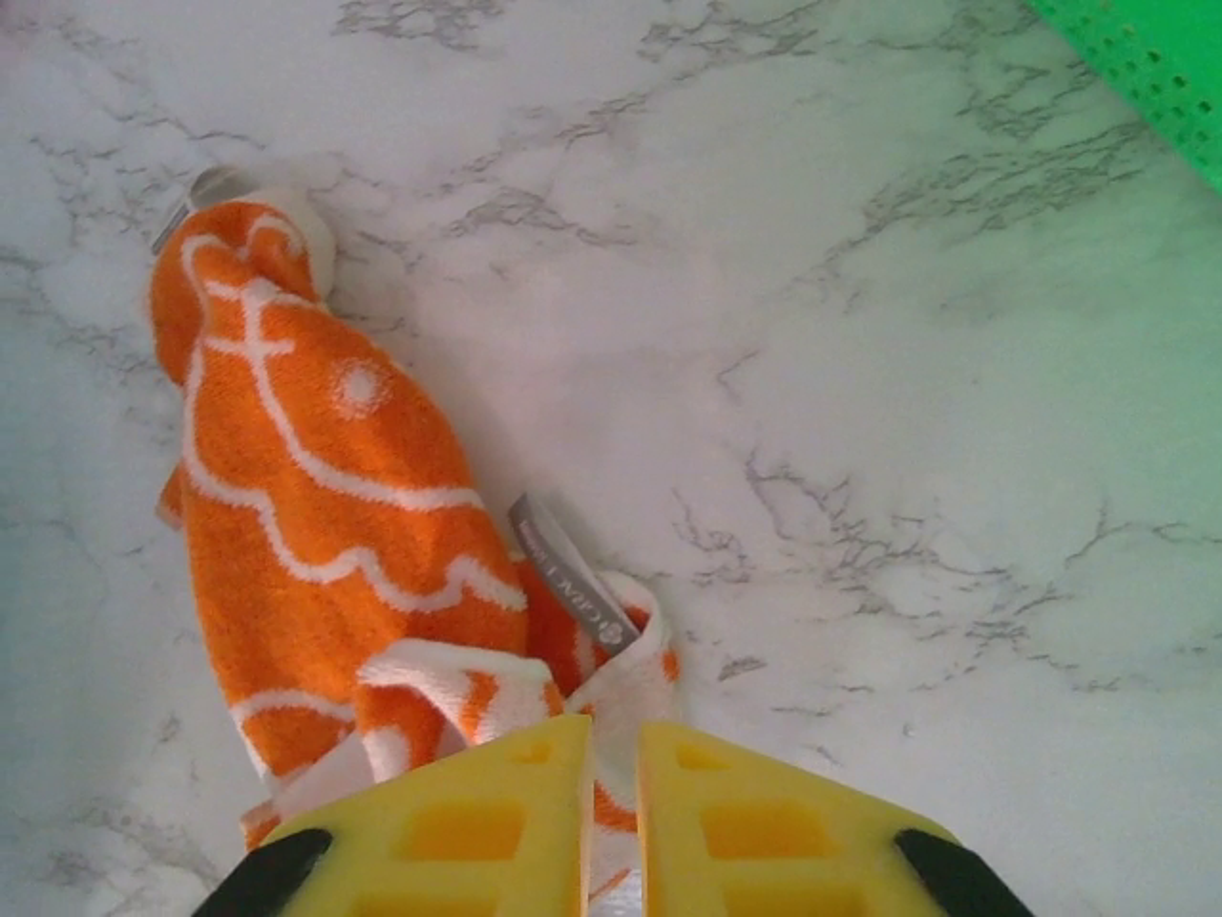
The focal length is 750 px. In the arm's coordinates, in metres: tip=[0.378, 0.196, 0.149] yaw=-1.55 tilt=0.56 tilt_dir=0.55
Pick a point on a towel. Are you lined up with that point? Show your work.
Towel: at (413, 673)
Where the gripper would land: (757, 607)
Gap right in the image ≈ -0.087 m
Gap up in the image ≈ -0.016 m
Image right, in the arm's axes = (cos(yaw), sin(yaw)) = (cos(-1.55), sin(-1.55)) = (0.021, -1.000)
Image up, in the arm's axes = (-sin(yaw), cos(yaw)) = (1.000, 0.021)
Move = gap right · image right + gap up · image up = -0.087 · (0.021, -1.000) + (-0.016) · (1.000, 0.021) = (-0.018, 0.087) m
New position = tip + move = (0.378, 0.196) + (-0.018, 0.087) = (0.360, 0.283) m
Length of the move = √((-0.018)² + 0.087²) = 0.089 m
Lined up (within 0.02 m)? 0.089 ≥ 0.02, so no
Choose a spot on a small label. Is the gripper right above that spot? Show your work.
Small label: at (575, 583)
Where the gripper would land: (757, 607)
Gap right in the image ≈ -0.052 m
Gap up in the image ≈ 0.006 m
Image right, in the arm's axes = (cos(yaw), sin(yaw)) = (cos(-1.55), sin(-1.55)) = (0.021, -1.000)
Image up, in the arm's axes = (-sin(yaw), cos(yaw)) = (1.000, 0.021)
Move = gap right · image right + gap up · image up = -0.052 · (0.021, -1.000) + 0.006 · (1.000, 0.021) = (0.005, 0.052) m
New position = tip + move = (0.378, 0.196) + (0.005, 0.052) = (0.383, 0.248) m
Length of the move = √(0.005² + 0.052²) = 0.052 m
Lined up (within 0.02 m)? 0.052 ≥ 0.02, so no
